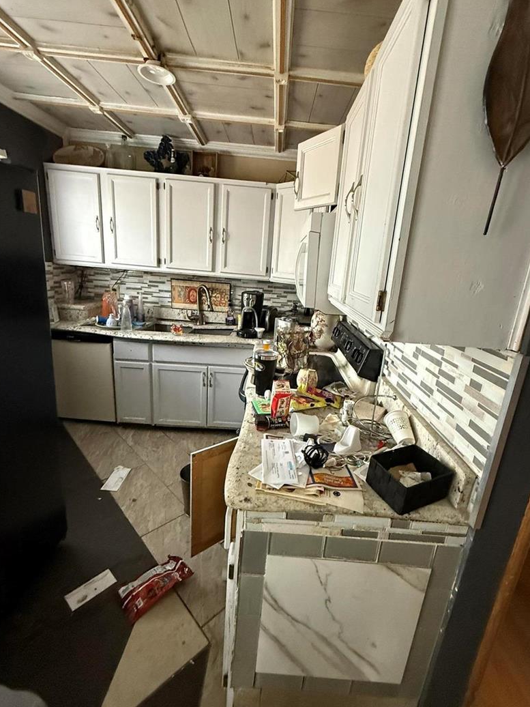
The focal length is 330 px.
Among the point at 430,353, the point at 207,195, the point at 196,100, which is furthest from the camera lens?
the point at 207,195

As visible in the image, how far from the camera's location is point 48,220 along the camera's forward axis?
9.72 feet

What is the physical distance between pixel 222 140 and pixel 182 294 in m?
1.44

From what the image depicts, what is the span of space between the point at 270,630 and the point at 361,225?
52.1 inches

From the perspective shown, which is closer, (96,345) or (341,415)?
(341,415)

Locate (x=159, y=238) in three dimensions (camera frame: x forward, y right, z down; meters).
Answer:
(2.99, -0.94, -1.04)

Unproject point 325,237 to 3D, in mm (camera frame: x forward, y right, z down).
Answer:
(1664, 313, -591)

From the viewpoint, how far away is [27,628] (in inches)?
58.3

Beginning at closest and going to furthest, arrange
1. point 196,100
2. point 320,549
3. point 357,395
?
point 320,549
point 357,395
point 196,100

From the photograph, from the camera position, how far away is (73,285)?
10.7 ft

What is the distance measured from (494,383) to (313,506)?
0.62 meters

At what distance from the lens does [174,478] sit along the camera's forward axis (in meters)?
2.45

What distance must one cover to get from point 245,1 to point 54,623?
272 cm

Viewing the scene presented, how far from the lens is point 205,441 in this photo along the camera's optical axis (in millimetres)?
2977

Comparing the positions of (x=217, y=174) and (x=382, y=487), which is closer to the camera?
(x=382, y=487)

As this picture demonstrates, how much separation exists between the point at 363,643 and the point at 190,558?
109 cm

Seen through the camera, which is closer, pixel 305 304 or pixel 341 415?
pixel 341 415

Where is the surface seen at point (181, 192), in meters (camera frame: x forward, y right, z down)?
(2.87, -0.72, -1.40)

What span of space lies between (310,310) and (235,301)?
2.55 ft

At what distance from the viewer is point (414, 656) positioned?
3.49 ft

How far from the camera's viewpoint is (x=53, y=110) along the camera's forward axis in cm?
265

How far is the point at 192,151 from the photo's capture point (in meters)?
3.05

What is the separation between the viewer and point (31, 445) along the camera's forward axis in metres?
1.58
